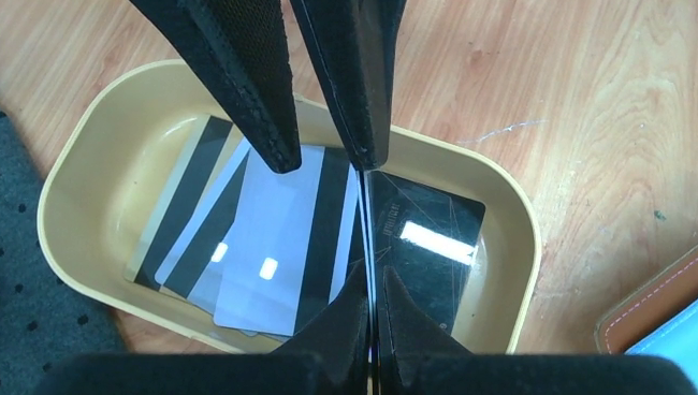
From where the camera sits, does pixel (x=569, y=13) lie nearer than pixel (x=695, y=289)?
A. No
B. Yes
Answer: A
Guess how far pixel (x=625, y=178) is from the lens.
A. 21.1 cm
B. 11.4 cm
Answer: A
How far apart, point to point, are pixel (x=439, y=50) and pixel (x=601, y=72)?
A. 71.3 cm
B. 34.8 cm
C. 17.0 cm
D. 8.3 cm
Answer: D
